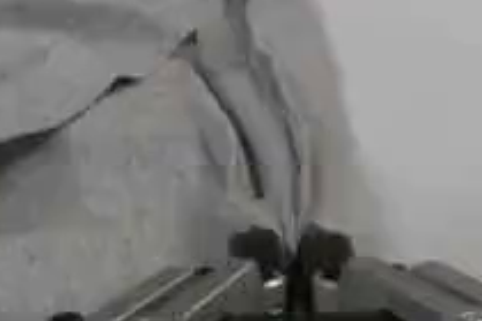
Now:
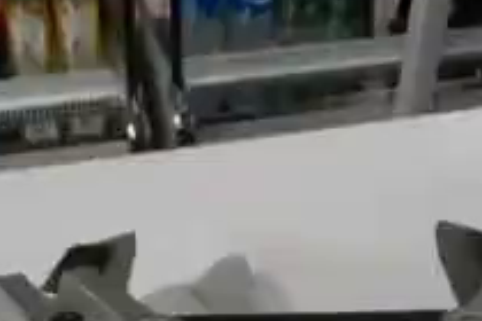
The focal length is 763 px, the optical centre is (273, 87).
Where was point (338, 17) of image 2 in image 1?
out of view
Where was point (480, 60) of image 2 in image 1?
out of view
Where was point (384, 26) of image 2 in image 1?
out of view
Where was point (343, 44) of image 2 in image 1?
out of view
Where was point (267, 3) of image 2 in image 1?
out of view
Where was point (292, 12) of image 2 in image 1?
out of view
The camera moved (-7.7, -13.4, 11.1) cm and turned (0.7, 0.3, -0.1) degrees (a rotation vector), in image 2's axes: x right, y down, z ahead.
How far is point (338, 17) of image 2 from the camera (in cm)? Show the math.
Same point in image 1: out of view, so can't triangulate
Estimated depth ≈ 121.8 cm
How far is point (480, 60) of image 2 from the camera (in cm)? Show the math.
Same point in image 1: out of view, so can't triangulate
Estimated depth ≈ 124.8 cm
